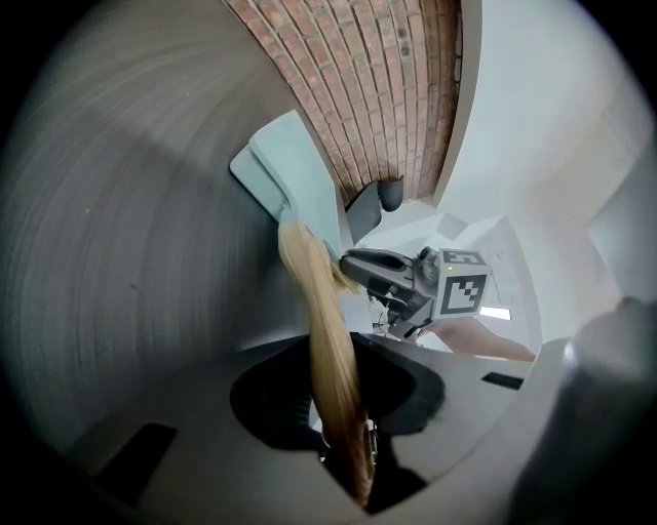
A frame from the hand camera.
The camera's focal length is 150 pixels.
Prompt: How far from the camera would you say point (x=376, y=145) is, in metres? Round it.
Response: 0.66 metres from the camera.

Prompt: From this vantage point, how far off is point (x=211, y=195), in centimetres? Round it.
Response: Approximately 8 centimetres.

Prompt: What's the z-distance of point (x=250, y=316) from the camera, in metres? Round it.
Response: 0.09 metres from the camera.

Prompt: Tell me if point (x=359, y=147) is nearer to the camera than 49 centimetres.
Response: No

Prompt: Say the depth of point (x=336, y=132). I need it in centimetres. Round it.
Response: About 57 centimetres.

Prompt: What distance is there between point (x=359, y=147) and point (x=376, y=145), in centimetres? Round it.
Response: It's about 9 centimetres.

